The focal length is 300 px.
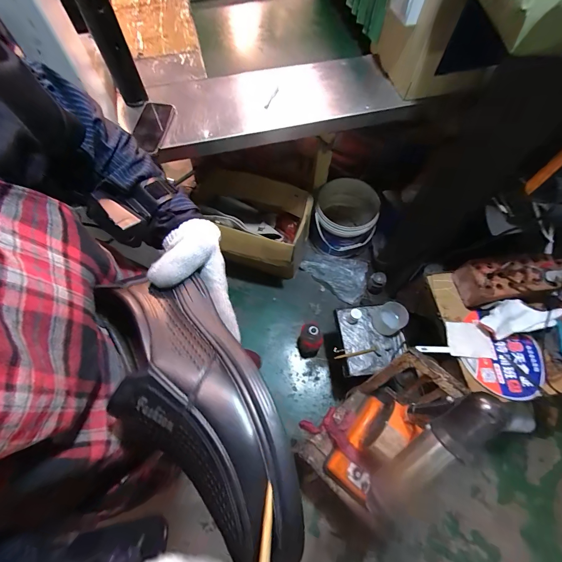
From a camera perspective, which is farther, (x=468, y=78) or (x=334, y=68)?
(x=334, y=68)

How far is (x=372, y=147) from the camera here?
4.553 feet

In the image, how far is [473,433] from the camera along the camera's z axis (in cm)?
42.3

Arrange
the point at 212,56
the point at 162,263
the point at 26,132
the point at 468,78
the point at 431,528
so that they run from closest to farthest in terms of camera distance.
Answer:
the point at 26,132
the point at 162,263
the point at 468,78
the point at 431,528
the point at 212,56

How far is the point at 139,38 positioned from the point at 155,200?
99.3 cm

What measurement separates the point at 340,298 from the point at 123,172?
1.152 meters

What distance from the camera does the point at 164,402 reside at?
21.8cm

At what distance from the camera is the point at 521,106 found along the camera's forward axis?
0.844 meters

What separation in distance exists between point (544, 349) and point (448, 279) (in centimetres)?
30.3

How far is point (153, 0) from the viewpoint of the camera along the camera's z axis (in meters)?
1.081

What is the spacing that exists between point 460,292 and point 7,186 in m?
0.948

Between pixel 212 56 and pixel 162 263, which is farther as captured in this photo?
pixel 212 56

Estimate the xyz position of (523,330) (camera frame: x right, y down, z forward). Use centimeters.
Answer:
(62.0, 12.7, 77.5)

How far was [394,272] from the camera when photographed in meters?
1.283

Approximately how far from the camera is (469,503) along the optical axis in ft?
3.574

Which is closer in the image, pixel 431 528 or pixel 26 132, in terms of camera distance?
pixel 26 132

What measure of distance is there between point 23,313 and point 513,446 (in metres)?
1.616

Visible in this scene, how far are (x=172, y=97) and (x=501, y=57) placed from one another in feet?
2.684

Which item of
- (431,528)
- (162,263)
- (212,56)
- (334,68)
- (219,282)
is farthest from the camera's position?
(212,56)

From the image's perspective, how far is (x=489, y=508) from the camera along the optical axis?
110.7 centimetres

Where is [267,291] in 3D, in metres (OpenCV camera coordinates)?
(-0.064, 0.048, 1.386)

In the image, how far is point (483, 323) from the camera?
81.1cm

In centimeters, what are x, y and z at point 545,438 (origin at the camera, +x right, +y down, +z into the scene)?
(106.6, 63.4, 122.2)
